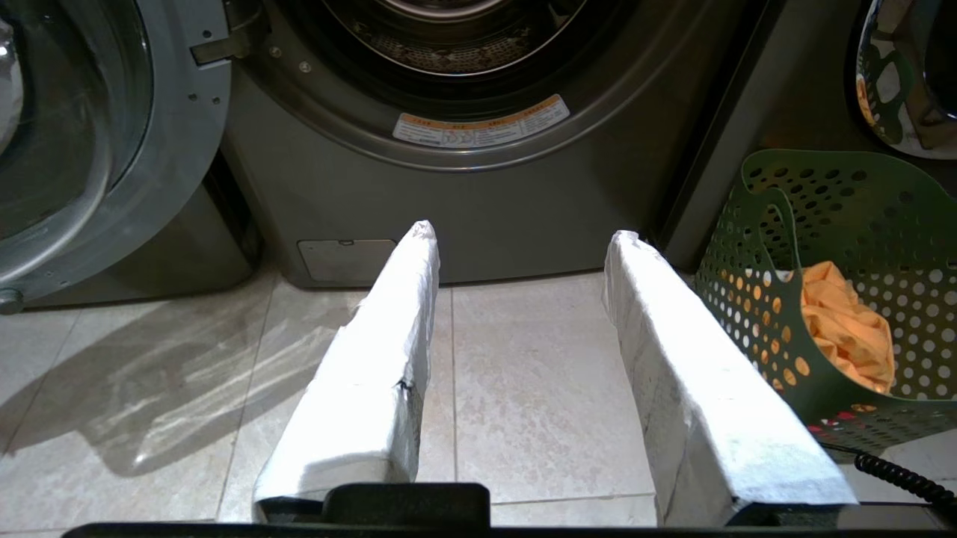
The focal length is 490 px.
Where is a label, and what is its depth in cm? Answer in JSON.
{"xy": [423, 131], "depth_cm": 65.1}
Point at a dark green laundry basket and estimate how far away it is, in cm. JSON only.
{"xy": [848, 208], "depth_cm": 75.2}
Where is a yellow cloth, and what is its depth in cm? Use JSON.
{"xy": [848, 329], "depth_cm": 65.7}
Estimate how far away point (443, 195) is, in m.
0.715
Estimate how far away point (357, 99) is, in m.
0.601
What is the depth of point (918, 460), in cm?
72.7
